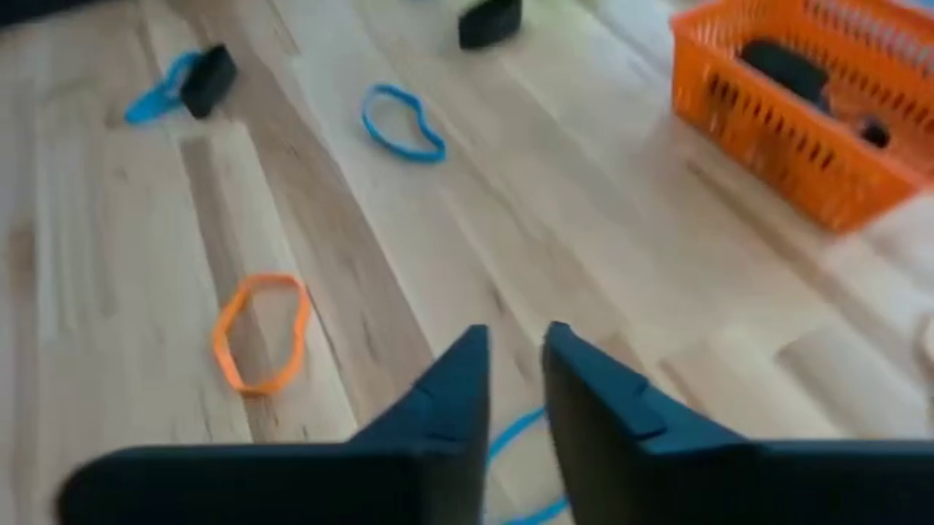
Tell me the gap between the fingertips and the orange basket @ (844, 180). I need it in m. Reply in plain English. Answer: About 0.205 metres from the orange basket @ (844, 180).
